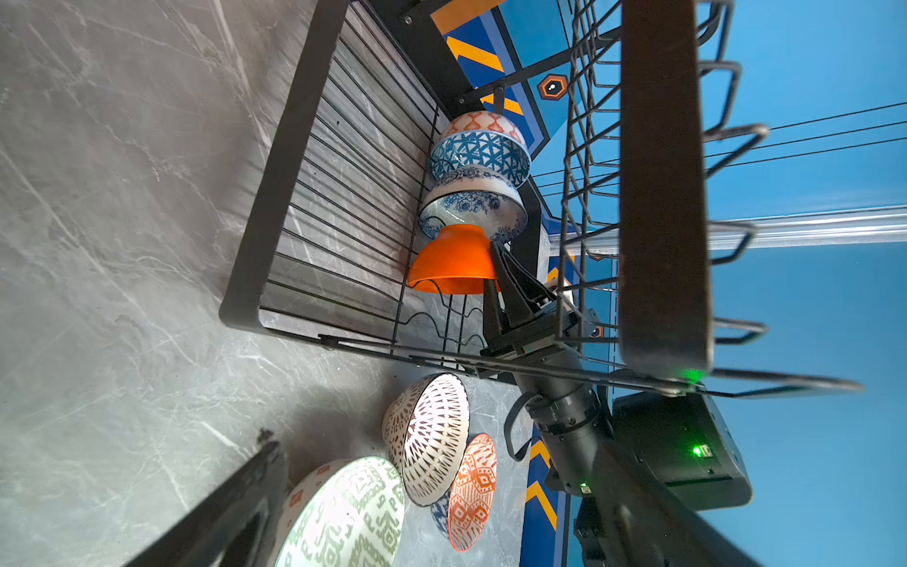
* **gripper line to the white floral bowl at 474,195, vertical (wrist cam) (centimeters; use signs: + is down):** -1.0
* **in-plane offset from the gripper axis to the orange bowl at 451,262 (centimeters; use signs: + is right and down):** [1.1, 2.9]
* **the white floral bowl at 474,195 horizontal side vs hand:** right
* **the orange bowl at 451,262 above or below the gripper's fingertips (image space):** above
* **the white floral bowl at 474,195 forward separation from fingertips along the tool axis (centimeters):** 27.3
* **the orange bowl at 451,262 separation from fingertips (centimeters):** 20.2
